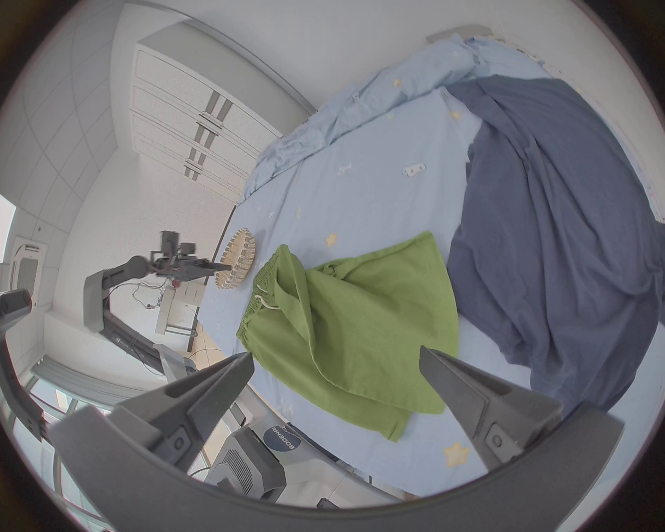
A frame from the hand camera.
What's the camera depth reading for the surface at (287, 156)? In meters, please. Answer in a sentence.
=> Its depth is about 0.809 m.
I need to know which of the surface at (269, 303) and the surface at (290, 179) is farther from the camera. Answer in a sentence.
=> The farther one is the surface at (290, 179).
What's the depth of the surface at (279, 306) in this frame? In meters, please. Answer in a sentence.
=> The camera is 0.386 m from the surface at (279, 306).
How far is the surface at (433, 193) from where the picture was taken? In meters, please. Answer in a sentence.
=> The surface at (433, 193) sits about 0.283 m away.
